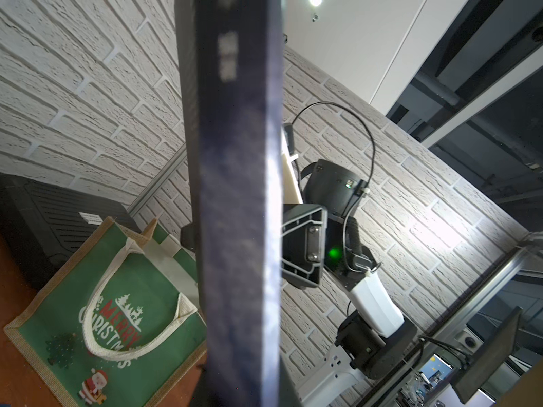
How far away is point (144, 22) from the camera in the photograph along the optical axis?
493 millimetres

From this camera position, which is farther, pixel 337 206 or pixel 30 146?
pixel 30 146

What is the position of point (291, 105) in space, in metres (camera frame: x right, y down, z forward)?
(0.067, -0.342, 0.872)

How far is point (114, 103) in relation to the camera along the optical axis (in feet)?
1.791

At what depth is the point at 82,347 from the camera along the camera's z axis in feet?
1.043

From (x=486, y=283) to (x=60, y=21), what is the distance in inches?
47.22

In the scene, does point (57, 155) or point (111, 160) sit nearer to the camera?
point (57, 155)

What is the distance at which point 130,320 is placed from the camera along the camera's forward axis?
0.322m

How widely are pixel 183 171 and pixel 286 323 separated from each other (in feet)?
2.047

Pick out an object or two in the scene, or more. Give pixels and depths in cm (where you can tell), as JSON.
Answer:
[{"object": "book", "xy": [233, 211]}, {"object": "canvas bag", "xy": [122, 317], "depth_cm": 32.2}]

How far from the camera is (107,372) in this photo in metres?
0.315

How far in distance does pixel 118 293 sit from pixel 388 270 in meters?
0.762

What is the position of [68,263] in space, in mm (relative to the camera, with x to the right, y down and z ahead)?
(-319, 88, 323)

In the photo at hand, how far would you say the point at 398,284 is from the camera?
772mm

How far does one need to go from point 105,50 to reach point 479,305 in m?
1.164

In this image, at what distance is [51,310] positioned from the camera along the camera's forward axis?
318 mm

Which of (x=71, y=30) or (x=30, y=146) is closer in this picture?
(x=71, y=30)

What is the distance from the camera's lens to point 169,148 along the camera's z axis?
80.5 centimetres
